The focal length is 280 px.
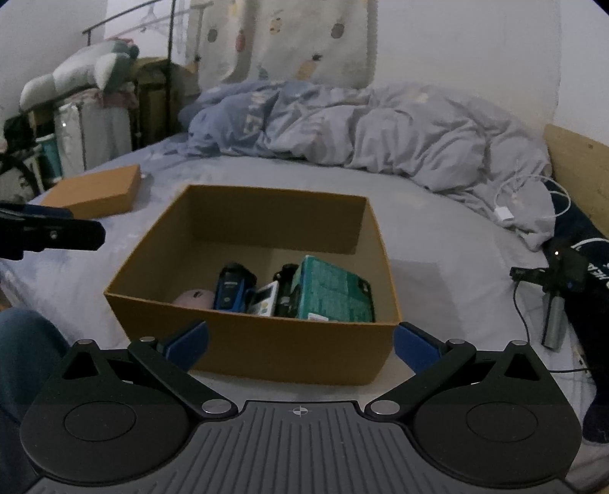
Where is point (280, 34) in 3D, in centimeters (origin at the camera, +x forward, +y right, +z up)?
(124.0, -12.5, 115.6)

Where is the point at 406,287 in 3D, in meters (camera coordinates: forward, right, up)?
(0.452, 0.169, -0.065)

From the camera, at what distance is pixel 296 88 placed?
1.274 m

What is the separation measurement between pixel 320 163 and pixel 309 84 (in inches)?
24.71

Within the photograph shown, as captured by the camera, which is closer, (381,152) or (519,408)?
(519,408)

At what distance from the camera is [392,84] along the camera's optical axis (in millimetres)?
1171

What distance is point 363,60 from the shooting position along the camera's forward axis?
47.07 inches

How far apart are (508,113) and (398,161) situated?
0.671 metres

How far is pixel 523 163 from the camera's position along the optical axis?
0.806 meters

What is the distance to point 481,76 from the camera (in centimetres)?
102.3

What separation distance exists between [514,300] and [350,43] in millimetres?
1362

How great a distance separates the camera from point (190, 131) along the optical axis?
110.7 cm

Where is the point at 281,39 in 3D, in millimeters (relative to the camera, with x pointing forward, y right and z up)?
(1258, -121, 1125)

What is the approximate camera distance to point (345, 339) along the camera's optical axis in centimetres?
25.4

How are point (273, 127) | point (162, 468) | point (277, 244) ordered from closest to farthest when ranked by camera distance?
point (162, 468) < point (277, 244) < point (273, 127)

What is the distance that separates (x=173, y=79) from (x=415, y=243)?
5.652 feet

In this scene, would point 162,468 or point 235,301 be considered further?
point 235,301

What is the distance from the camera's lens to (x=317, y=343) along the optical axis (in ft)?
0.843

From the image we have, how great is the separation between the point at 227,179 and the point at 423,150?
666 millimetres

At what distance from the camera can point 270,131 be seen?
40.15 inches

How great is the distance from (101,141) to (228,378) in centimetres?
143.4

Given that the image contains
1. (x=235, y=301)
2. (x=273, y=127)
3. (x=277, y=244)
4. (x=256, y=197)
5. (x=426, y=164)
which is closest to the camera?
(x=235, y=301)

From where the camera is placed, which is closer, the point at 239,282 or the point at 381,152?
the point at 239,282
